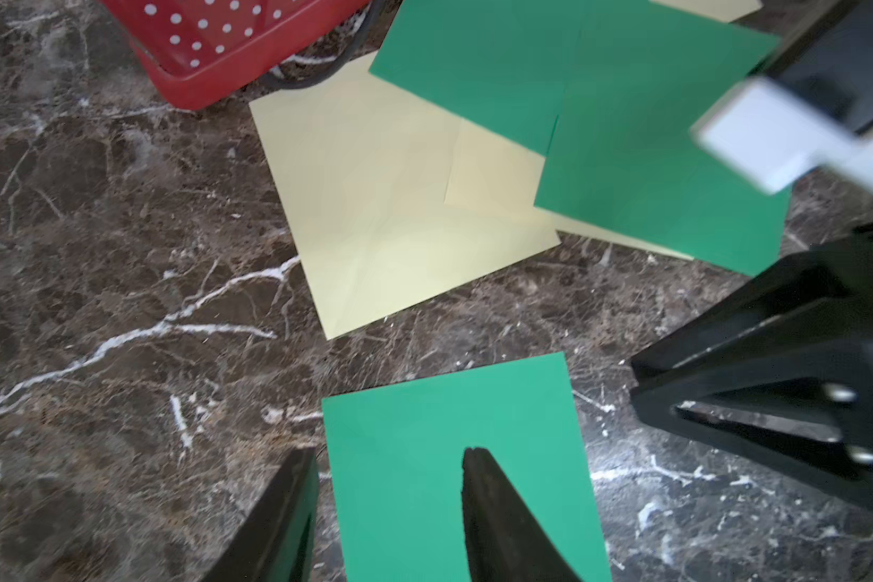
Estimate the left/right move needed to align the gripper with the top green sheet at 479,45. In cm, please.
8 right

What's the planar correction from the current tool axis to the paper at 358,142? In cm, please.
2 left; 4 up

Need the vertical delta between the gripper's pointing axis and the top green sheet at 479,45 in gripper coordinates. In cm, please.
11 up

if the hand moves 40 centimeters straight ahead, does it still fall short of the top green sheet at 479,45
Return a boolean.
false

